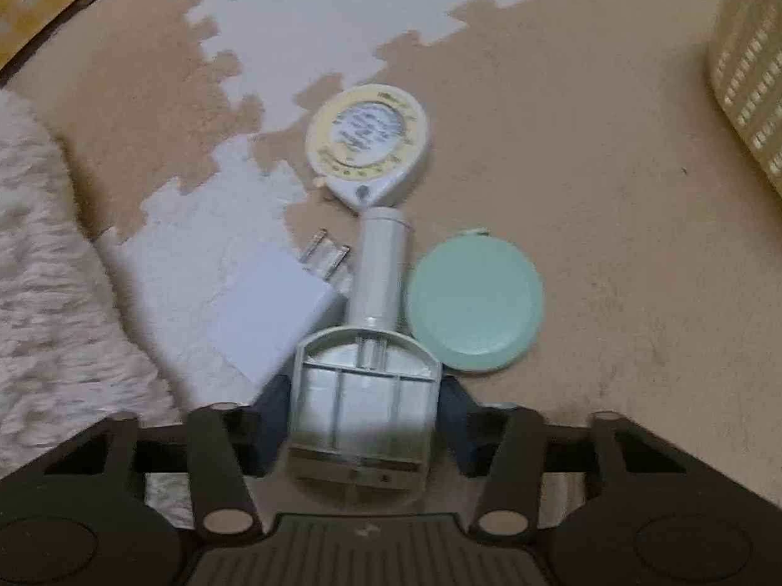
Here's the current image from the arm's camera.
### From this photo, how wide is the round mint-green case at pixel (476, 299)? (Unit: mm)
51mm.

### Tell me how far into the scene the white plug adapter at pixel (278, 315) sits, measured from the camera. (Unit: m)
0.167m.

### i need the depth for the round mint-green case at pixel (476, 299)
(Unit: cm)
16.2cm.

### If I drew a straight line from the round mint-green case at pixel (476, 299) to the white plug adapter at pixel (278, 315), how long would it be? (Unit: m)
0.071m.

